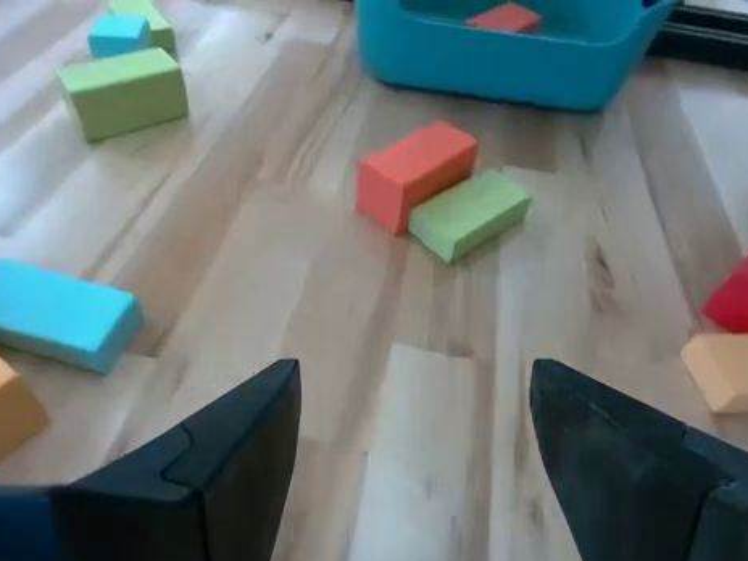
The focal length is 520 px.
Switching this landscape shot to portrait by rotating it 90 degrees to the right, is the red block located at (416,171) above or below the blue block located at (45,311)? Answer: below
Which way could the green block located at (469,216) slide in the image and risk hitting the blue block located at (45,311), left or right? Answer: left
